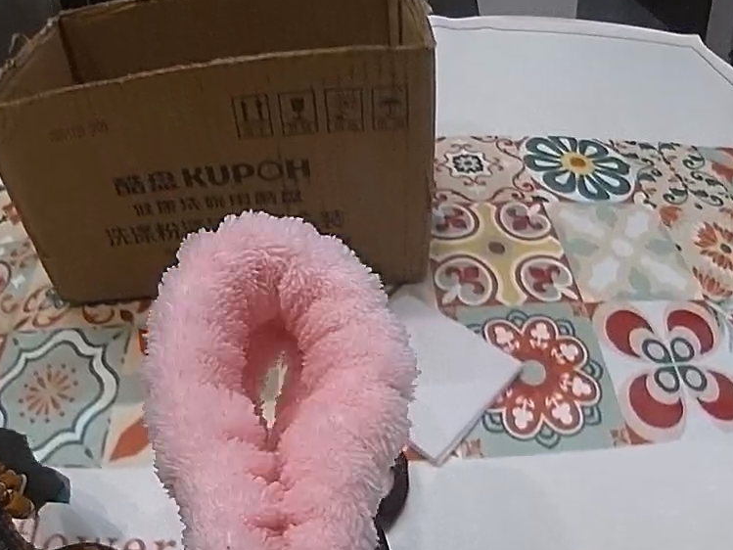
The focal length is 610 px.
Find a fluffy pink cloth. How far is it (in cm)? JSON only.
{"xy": [276, 507], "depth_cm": 9.2}
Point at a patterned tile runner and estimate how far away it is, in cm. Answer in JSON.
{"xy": [667, 291], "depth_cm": 33.2}
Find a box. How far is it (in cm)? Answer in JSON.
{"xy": [135, 123], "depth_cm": 27.4}
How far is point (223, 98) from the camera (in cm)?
26.3
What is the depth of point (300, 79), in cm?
25.4
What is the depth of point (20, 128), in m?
0.27
